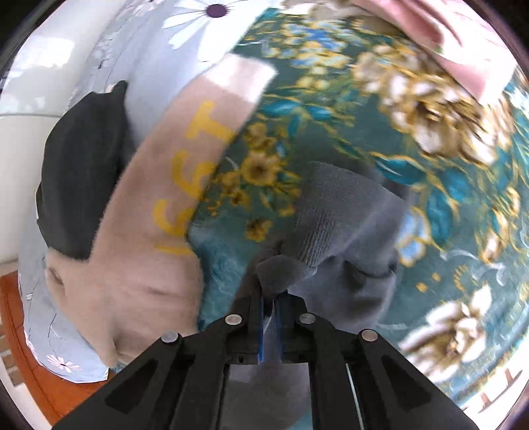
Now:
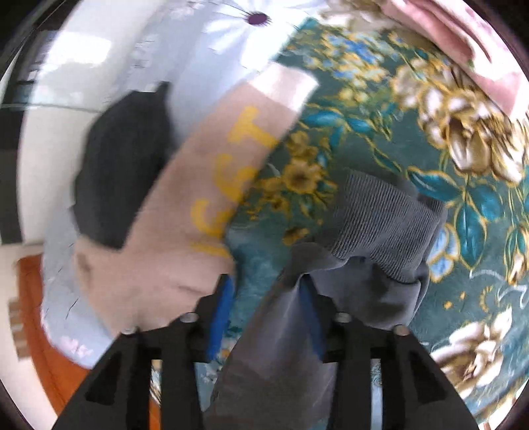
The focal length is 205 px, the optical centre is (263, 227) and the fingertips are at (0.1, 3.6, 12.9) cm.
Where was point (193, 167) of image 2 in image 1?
[153, 167]
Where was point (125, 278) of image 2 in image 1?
[96, 287]
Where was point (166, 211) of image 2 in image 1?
[128, 214]
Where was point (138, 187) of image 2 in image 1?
[100, 192]
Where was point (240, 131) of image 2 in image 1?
[197, 126]
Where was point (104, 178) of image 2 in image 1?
[68, 186]
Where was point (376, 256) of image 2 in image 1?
[347, 253]
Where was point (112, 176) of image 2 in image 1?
[75, 182]
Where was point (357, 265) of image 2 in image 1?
[327, 264]
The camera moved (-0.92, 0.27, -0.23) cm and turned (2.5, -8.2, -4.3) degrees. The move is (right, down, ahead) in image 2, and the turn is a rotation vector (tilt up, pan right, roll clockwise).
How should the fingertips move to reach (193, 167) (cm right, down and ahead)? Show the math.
In image 1: (153, 167)
Lens distortion: too large to triangulate
Depth: about 21.2 cm
Right of the camera: about -7.8 cm
Down from the camera: about -6.6 cm
From the fingertips = (right, down, depth) - fingertips = (-7.8, -6.6, 21.2) - (0.1, 3.6, 12.9) = (-7.9, -10.2, 8.3) cm
Between the fingers? no
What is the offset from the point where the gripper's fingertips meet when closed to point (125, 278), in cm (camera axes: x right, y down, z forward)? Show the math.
In image 1: (96, 287)
Lens distortion: too large to triangulate
Depth: about 19.4 cm
Right of the camera: about -16.2 cm
Down from the camera: about 6.0 cm
From the fingertips = (right, down, depth) - fingertips = (-16.2, 6.0, 19.4) - (0.1, 3.6, 12.9) = (-16.3, 2.4, 6.5) cm
Between the fingers? no
